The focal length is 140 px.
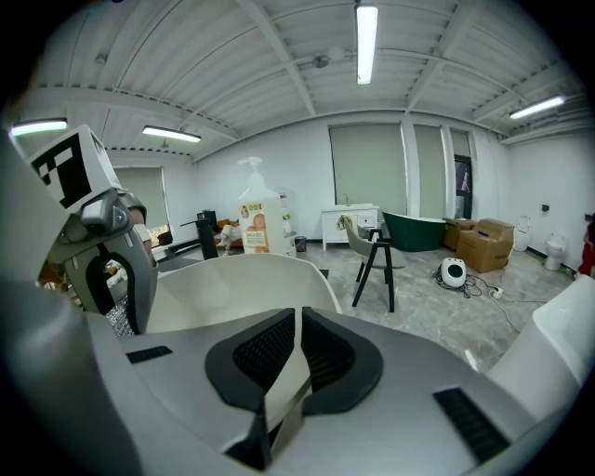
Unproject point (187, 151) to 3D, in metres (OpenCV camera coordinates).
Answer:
(-3.106, -2.443, 2.919)

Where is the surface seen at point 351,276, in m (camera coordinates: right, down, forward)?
(0.643, 0.461, 1.622)

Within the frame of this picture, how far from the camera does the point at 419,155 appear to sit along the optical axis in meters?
2.087

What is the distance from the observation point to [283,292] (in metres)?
0.246

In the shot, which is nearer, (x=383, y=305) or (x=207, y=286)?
(x=207, y=286)

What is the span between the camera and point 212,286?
0.259 m

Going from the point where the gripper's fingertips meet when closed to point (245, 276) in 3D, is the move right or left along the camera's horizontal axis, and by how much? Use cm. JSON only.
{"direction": "left", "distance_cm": 10.4}

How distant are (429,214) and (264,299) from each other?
3523 mm

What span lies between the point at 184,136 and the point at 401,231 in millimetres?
4231

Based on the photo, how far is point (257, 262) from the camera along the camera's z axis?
0.282m

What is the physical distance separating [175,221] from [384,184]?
5170mm

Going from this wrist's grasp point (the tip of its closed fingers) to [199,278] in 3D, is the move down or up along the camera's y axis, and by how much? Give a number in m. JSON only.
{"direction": "down", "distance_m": 0.029}

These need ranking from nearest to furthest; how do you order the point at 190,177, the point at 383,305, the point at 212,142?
the point at 383,305 < the point at 212,142 < the point at 190,177

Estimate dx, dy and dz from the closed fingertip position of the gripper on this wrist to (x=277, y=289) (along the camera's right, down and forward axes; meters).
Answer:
(-0.033, 0.043, 0.147)

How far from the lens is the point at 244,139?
287.5cm

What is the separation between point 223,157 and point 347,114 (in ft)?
10.221

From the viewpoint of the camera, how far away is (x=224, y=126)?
236.4 centimetres

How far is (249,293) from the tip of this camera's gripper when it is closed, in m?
0.199

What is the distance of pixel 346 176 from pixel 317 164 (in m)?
0.638

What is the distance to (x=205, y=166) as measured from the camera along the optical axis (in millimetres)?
3335

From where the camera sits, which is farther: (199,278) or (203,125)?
(203,125)

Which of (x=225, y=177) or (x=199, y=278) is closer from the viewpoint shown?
(x=199, y=278)

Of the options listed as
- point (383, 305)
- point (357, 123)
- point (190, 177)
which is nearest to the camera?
point (383, 305)

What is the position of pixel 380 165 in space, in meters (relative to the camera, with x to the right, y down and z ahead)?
(1.653, -1.496, 2.425)

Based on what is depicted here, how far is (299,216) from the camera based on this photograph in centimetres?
301.5

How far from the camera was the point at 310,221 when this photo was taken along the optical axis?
298.6cm

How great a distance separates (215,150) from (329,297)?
434.3 cm
